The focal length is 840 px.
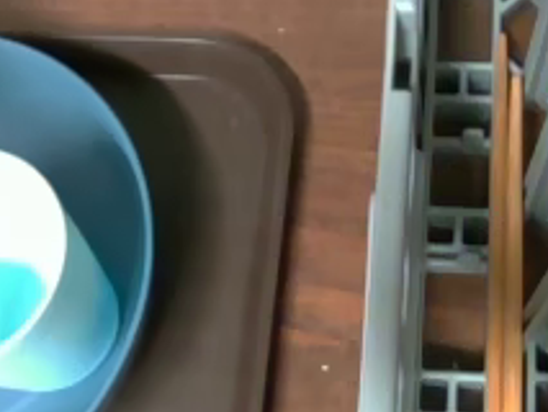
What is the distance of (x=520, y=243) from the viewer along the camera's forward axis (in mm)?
314

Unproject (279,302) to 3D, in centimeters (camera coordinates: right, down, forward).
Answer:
(0.3, 4.0, 34.4)

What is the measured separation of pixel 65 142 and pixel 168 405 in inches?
4.60

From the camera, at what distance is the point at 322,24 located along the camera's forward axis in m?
0.395

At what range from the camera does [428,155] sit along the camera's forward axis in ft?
1.102

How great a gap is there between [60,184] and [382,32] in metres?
0.158

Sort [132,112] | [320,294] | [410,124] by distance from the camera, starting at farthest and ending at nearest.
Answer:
[132,112] → [320,294] → [410,124]

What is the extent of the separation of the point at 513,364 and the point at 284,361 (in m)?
0.092

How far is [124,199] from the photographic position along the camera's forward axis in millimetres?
334

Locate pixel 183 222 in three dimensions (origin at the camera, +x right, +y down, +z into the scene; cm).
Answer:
(-3.8, 0.8, 36.4)

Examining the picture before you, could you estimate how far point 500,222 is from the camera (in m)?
0.323

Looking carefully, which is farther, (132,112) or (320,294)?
(132,112)

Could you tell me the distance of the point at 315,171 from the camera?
1.199 feet

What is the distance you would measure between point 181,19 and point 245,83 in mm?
49

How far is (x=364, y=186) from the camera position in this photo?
0.359m

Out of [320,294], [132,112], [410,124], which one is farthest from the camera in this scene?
[132,112]

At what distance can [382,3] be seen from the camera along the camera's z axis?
395 millimetres

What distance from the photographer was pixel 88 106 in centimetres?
33.8

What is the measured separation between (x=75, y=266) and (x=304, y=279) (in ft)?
0.339

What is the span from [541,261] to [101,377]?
7.06 inches

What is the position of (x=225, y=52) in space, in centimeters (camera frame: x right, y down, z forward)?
(-2.1, -6.8, 39.0)

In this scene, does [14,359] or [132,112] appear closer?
[14,359]

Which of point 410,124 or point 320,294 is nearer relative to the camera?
point 410,124
